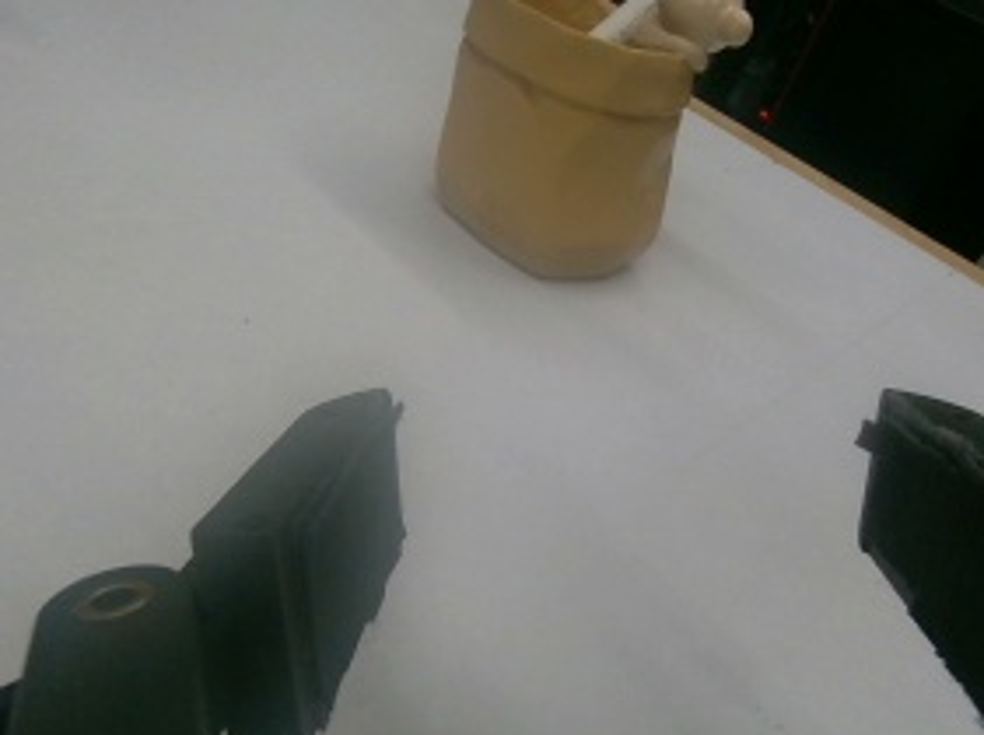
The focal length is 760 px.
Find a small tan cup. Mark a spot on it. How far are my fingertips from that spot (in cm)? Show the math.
Where the fingertips would meet: at (632, 478), depth ~ 11.2 cm
Small tan cup: at (565, 99), depth ~ 22.4 cm
Forward = object depth - fingertip depth = 22.4 - 11.2 = 11.2 cm
Right of the fingertips ~ -1.1 cm
Down from the fingertips ~ -10.4 cm
Total distance = sqrt(forward**2 + right**2 + down**2) = sqrt(11.2**2 + (-1.1)**2 + (-10.4)**2) = 15.3 cm
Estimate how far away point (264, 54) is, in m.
0.33
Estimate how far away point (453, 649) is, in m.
0.15
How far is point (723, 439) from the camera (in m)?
0.23
